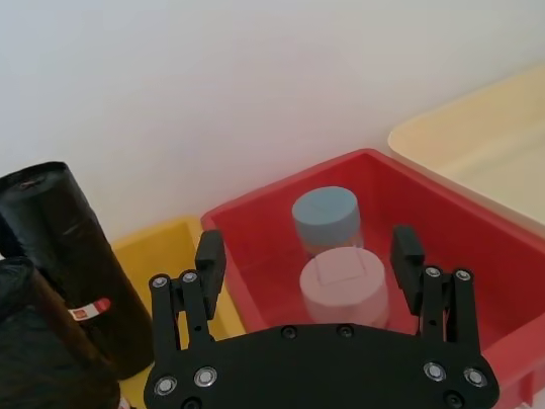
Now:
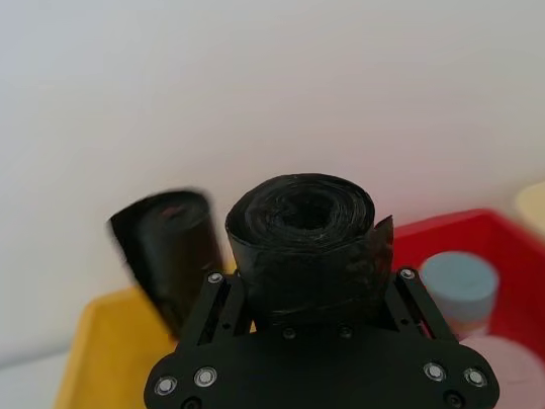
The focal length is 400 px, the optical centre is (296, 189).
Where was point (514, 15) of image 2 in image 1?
out of view
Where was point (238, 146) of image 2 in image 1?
[112, 115]
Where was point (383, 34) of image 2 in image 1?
out of view
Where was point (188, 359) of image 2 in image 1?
on the gripper
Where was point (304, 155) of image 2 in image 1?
[183, 116]
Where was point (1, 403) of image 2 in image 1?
out of view
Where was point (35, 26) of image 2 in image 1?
out of view
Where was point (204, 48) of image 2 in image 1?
[53, 20]
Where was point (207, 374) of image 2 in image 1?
on the gripper
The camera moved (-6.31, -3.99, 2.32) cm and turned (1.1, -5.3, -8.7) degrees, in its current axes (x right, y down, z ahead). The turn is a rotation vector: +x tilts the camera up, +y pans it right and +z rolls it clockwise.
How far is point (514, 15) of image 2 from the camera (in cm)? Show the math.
Same point in image 1: out of view, so can't triangulate
Estimated depth ≈ 34.4 cm
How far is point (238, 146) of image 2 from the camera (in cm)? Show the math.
Same point in image 1: (112, 115)
Lens distortion: small
Without the rotation = (112, 115) rotated by (-1.1, 5.3, 8.7) degrees = (168, 102)
Disparity in x = 168 − 238 = -70 px
Pixels from centre = 168 − 296 = -128 px
Depth = (focal length × move right − pixels from centre × move ahead) ÷ disparity = (400 × (-6.31) − (-128) × 2.32) ÷ (-70) = (-2524 − (-296.96)) ÷ (-70) = -2227.04 ÷ (-70) = 31.8 cm
